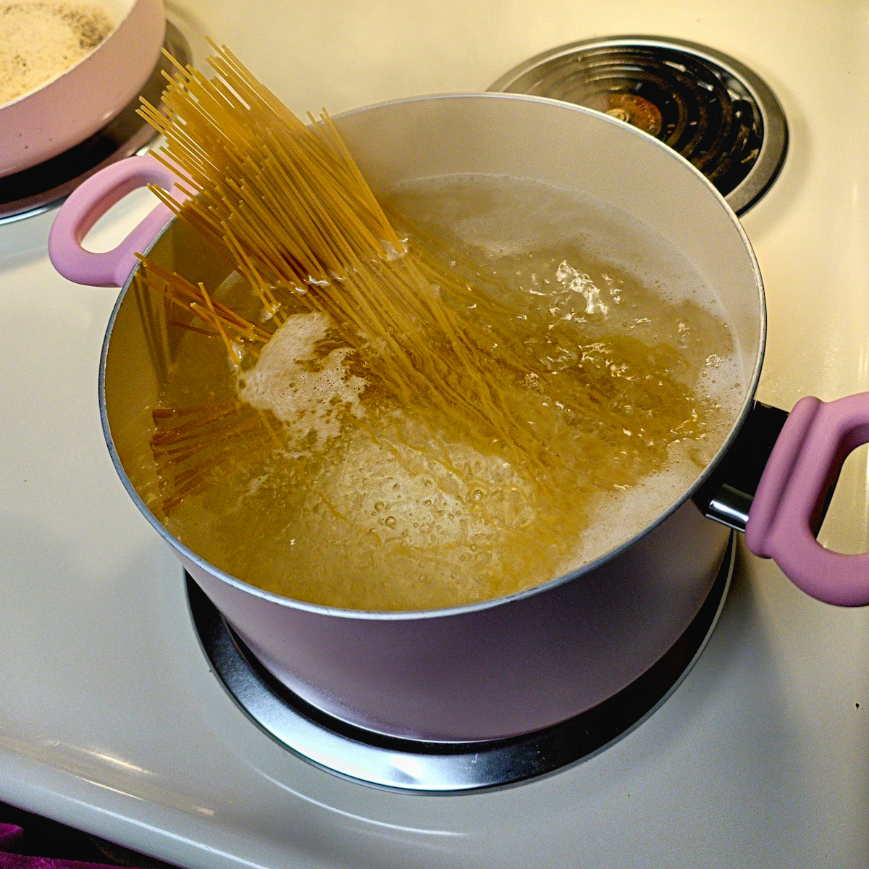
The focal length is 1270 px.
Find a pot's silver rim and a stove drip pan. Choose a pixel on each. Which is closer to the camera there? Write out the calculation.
Pot's silver rim: pixel (505, 598), depth ≈ 40.2 cm
Stove drip pan: pixel (443, 755), depth ≈ 50.9 cm
Compare the depths: 40.2 < 50.9
Answer: pot's silver rim
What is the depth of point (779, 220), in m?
0.619
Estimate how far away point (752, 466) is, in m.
0.436
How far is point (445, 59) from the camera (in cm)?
72.8
